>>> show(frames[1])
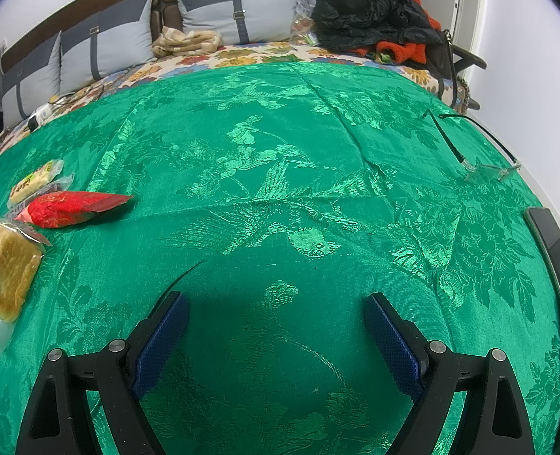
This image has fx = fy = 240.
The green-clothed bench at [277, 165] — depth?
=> 18.4 cm
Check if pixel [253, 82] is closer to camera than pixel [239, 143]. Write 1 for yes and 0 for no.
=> 0
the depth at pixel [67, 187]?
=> 17.5 cm
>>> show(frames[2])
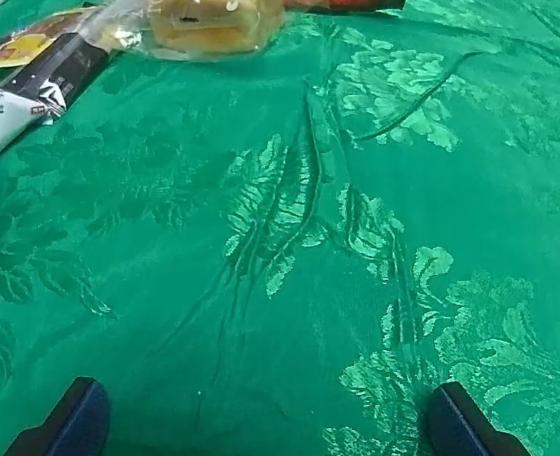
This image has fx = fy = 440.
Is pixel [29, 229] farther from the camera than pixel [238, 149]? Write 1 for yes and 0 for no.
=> 0
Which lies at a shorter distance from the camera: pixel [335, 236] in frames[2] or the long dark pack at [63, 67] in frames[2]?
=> pixel [335, 236] in frames[2]
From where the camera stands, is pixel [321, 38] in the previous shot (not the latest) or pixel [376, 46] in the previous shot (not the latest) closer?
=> pixel [376, 46] in the previous shot (not the latest)
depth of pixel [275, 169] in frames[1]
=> 18.2 cm
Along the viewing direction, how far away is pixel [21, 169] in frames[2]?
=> 18.9 cm
